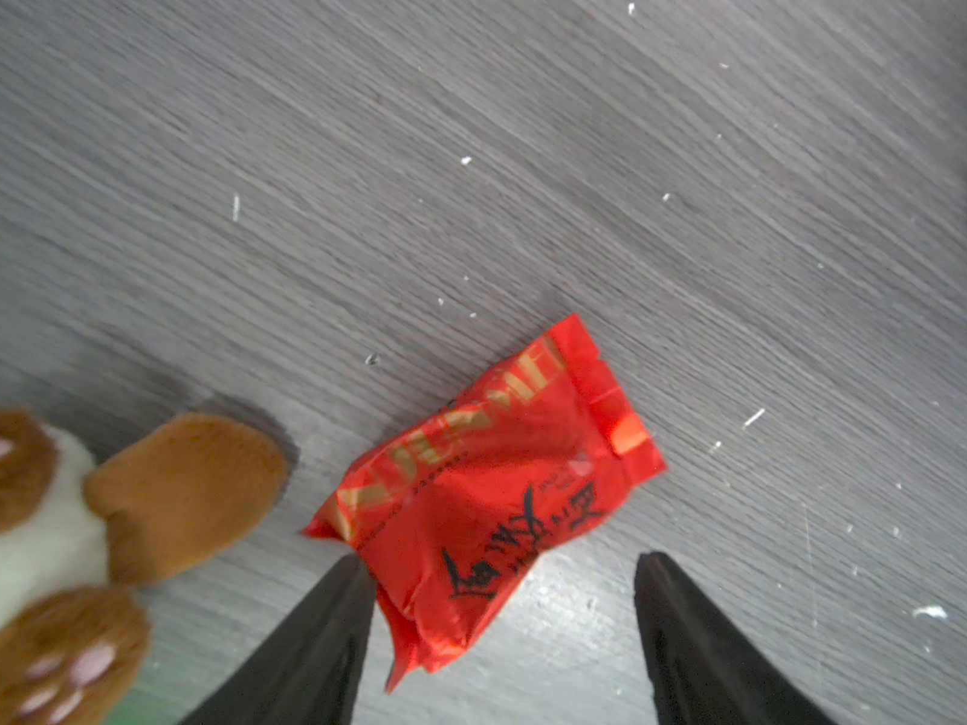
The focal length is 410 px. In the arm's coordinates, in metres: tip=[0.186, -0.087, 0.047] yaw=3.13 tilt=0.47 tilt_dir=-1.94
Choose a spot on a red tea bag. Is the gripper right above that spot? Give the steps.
Red tea bag: pixel (527, 461)
Going straight down, the gripper lands at: (487, 562)
Error right in the image: about 0.012 m
Error up in the image: about 0.022 m
Image right, in the arm's axes = (cos(yaw), sin(yaw)) = (cos(3.13), sin(3.13)) = (-1.000, 0.012)
Image up, in the arm's axes = (-sin(yaw), cos(yaw)) = (-0.012, -1.000)
Move = error right * image right + error up * image up = 0.012 * (-1.000, 0.012) + 0.022 * (-0.012, -1.000) = (-0.012, -0.022) m
New position = tip + move = (0.186, -0.087) + (-0.012, -0.022) = (0.174, -0.109) m
Length of the move = sqrt((-0.012)^2 + (-0.022)^2) = 0.025 m
Lined up (within 0.02 m)? 0.025 >= 0.02, so no
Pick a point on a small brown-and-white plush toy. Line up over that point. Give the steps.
Small brown-and-white plush toy: pixel (35, 534)
Going straight down, the gripper lands at: (487, 562)
Error right in the image: about -0.102 m
Error up in the image: about 0.013 m
Image right, in the arm's axes = (cos(yaw), sin(yaw)) = (cos(3.13), sin(3.13)) = (-1.000, 0.012)
Image up, in the arm's axes = (-sin(yaw), cos(yaw)) = (-0.012, -1.000)
Move = error right * image right + error up * image up = -0.102 * (-1.000, 0.012) + 0.013 * (-0.012, -1.000) = (0.102, -0.014) m
New position = tip + move = (0.186, -0.087) + (0.102, -0.014) = (0.288, -0.101) m
Length of the move = sqrt(0.102^2 + (-0.014)^2) = 0.103 m
Lined up to begin with (within 0.02 m)? 0.103 >= 0.02, so no
